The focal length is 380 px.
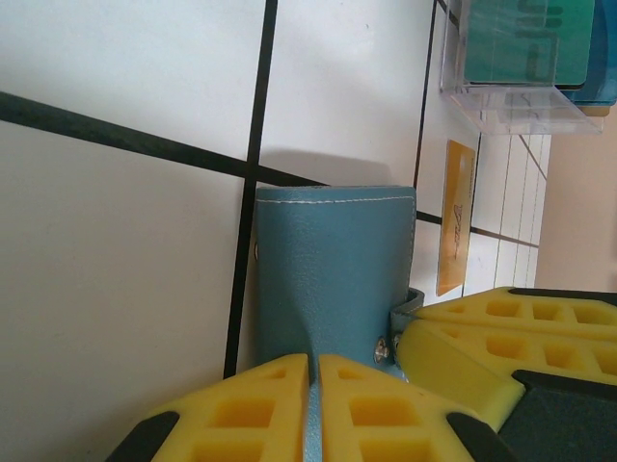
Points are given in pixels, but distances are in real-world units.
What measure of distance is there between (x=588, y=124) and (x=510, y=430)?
19.7 centimetres

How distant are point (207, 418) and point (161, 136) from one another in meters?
0.05

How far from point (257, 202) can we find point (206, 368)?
1.56 inches

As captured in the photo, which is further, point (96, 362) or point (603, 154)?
point (603, 154)

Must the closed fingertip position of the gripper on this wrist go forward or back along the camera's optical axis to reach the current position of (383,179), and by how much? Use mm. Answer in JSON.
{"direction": "forward", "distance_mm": 52}

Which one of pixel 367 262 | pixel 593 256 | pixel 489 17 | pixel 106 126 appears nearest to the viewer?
pixel 106 126

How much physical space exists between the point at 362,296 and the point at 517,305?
0.177ft

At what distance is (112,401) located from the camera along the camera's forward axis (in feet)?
0.23

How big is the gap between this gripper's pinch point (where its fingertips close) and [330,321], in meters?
0.01

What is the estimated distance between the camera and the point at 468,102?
0.636ft

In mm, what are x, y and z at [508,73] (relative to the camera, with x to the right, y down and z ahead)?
(95, -75, 177)

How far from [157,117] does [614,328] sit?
12.5cm

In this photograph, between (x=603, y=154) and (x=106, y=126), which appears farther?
(x=603, y=154)

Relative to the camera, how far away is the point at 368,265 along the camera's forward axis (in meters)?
0.11

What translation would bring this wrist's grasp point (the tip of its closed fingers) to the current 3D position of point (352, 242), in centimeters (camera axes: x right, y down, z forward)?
(1.0, -3.2, 0.6)

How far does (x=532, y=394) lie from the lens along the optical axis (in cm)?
8.6

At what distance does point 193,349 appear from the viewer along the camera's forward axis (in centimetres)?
8.3

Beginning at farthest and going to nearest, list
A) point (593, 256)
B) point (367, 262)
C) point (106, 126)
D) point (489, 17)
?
point (593, 256)
point (489, 17)
point (367, 262)
point (106, 126)

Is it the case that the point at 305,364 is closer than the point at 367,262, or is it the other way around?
the point at 305,364

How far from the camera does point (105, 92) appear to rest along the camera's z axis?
0.06m

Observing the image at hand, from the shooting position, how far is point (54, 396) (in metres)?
0.06

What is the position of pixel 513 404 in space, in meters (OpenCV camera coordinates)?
(0.049, 0.040, 0.089)

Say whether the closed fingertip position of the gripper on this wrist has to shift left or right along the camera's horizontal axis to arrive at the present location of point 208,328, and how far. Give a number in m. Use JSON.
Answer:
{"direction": "left", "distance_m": 0.023}

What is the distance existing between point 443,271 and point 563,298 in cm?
9.4

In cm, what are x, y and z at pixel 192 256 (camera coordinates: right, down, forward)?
(-2.4, 0.5, 8.0)

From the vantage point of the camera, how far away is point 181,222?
0.08m

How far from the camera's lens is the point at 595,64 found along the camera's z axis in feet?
0.63
